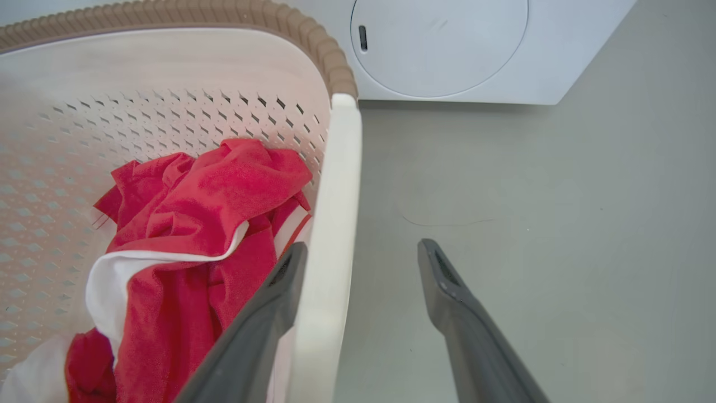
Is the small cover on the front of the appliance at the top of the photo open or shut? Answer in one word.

Shut

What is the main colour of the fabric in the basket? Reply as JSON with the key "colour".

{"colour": "red"}

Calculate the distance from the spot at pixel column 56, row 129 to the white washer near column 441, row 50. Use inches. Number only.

11.6

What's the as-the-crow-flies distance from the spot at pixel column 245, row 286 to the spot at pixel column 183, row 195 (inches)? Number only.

2.4

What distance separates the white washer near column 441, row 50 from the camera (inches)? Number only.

7.2

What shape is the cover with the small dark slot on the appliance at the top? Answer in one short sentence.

The cover is round.

